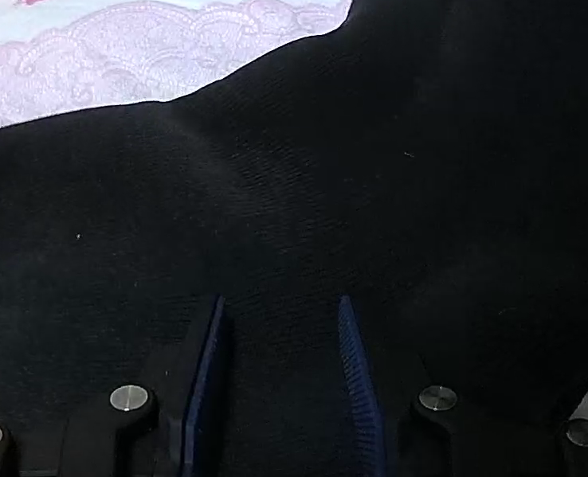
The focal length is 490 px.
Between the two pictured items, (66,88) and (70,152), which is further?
(66,88)

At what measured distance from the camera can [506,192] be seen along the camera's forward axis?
0.115 meters

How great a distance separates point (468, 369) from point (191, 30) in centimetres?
21.5

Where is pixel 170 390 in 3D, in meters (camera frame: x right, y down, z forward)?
(-0.021, 0.027, 0.080)

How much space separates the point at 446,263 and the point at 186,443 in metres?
0.076

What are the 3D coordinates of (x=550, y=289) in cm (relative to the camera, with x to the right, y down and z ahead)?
(6.1, 1.4, 10.5)

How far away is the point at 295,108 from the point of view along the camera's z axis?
143 millimetres

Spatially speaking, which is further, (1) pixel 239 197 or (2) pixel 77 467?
(1) pixel 239 197

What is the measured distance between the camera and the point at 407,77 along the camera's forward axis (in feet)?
0.442

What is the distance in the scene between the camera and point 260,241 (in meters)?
0.127

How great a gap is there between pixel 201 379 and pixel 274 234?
5.3 centimetres

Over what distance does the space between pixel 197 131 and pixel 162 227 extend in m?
0.035

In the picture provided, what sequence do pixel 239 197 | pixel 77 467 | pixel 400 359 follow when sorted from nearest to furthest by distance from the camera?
pixel 77 467 → pixel 400 359 → pixel 239 197

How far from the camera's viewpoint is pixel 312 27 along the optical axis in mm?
243

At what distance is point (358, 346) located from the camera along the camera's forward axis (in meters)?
0.093

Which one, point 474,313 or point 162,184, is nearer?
point 474,313

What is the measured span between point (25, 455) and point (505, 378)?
9.9 centimetres

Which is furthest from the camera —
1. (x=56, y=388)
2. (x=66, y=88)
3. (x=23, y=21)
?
(x=23, y=21)

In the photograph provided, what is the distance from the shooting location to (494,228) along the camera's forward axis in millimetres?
115

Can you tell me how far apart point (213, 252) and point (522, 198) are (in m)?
0.081

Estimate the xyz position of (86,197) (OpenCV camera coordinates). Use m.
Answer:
(-0.064, -0.012, 0.140)

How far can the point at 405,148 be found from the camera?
13.0 centimetres

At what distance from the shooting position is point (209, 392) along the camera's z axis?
85mm
